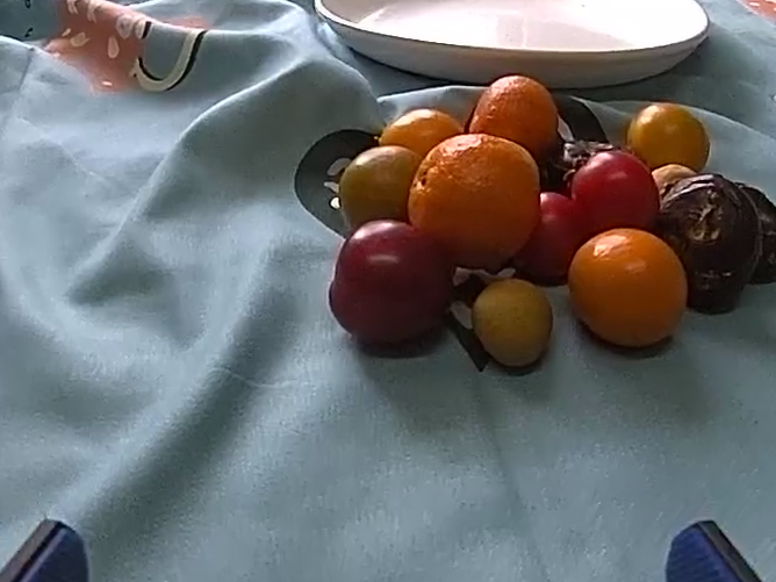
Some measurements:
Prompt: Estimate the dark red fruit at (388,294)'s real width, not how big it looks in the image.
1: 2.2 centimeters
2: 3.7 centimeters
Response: 2

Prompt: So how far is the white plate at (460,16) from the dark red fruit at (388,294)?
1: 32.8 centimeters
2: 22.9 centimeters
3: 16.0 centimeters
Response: 1

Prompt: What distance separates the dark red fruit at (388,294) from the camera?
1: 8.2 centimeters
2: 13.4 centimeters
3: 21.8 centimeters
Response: 3

